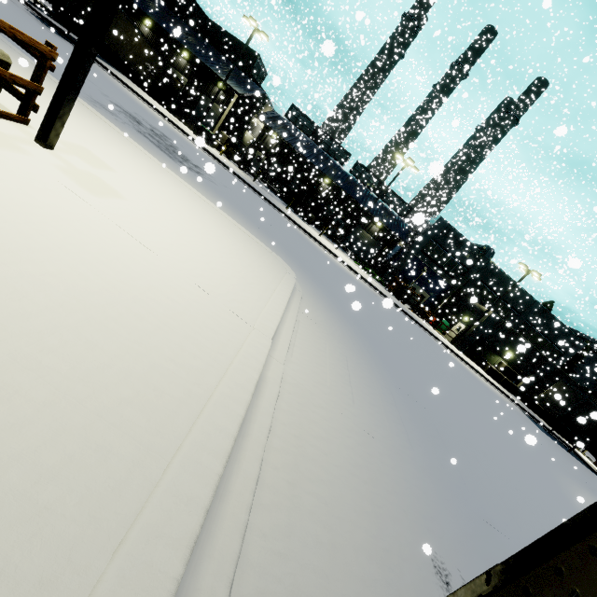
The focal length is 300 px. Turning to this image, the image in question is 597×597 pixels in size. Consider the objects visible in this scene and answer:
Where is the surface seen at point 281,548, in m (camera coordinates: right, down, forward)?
(-0.14, 1.97, 2.36)

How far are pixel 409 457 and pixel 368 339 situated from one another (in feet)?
16.5

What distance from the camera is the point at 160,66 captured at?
2970 centimetres

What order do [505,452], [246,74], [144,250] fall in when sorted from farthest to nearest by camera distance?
1. [246,74]
2. [505,452]
3. [144,250]

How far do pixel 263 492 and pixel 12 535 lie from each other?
70.0 inches

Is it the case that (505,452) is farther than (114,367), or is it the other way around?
(505,452)

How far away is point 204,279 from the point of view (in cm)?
462

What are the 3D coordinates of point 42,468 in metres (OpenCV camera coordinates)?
(-1.35, 0.90, 1.57)

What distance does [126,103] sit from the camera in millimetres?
16188

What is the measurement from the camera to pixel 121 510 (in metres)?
1.64

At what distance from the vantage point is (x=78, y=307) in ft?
8.42

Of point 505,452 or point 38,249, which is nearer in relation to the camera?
point 38,249

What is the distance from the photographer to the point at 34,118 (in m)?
5.26

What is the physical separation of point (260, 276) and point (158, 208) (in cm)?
241

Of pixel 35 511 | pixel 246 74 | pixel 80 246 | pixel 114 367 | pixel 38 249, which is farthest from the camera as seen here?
pixel 246 74

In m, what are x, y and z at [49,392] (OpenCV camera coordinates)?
(-1.57, 0.59, 1.89)

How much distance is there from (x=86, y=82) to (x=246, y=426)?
17186mm

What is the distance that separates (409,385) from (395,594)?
643 cm

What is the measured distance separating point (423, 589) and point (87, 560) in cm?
320

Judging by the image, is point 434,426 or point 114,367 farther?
point 434,426

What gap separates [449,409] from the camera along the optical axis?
9.55 metres

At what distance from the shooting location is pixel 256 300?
5.31m

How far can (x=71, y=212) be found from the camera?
364 centimetres
